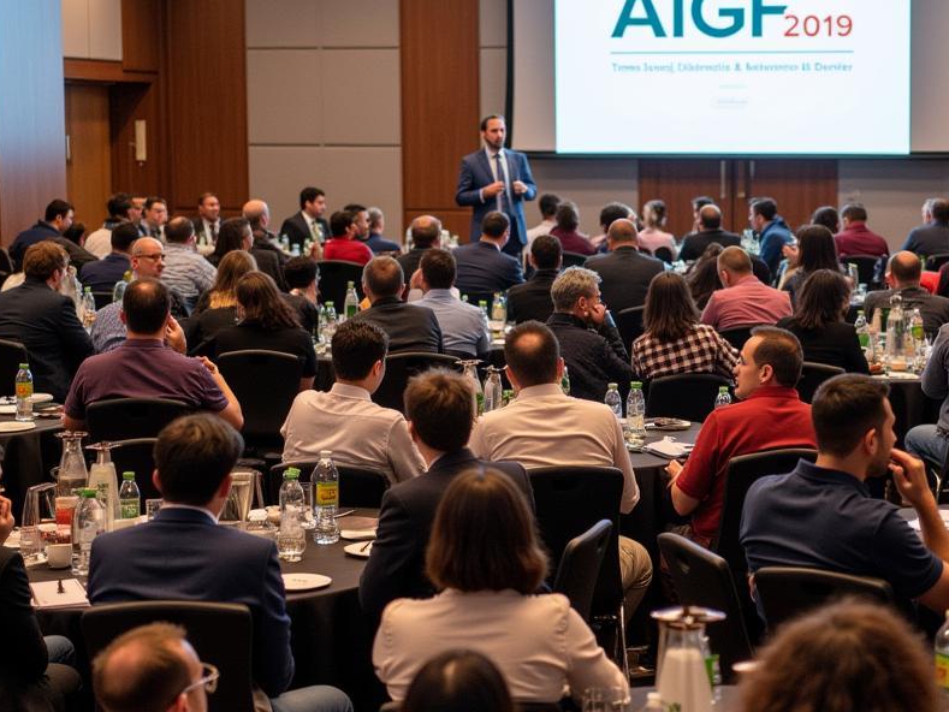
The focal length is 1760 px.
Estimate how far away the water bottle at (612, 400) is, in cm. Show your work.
Opposite edges: (615, 382), (615, 418)
Real size ~ 14.9 cm
Apparent size = 418 - 382 = 36 px
Depth = focal length * real size / apparent size = 1760 * 14.9 / 36 = 728.4 cm
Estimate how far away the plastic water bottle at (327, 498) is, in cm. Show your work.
Opposite edges: (324, 451), (326, 545)
Real size ~ 29.3 cm
Apparent size = sqrt((326 - 324)**2 + (545 - 451)**2) = 94 px
Depth = focal length * real size / apparent size = 1760 * 29.3 / 94 = 548.6 cm
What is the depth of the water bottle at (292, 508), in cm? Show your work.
Opposite edges: (295, 467), (290, 563)
Real size ~ 28.9 cm
Apparent size = sqrt((295 - 290)**2 + (563 - 467)**2) = 96 px
Depth = focal length * real size / apparent size = 1760 * 28.9 / 96 = 529.8 cm
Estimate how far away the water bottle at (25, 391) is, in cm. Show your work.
Opposite edges: (24, 362), (24, 420)
Real size ~ 26.3 cm
Apparent size = 420 - 362 = 58 px
Depth = focal length * real size / apparent size = 1760 * 26.3 / 58 = 798.1 cm
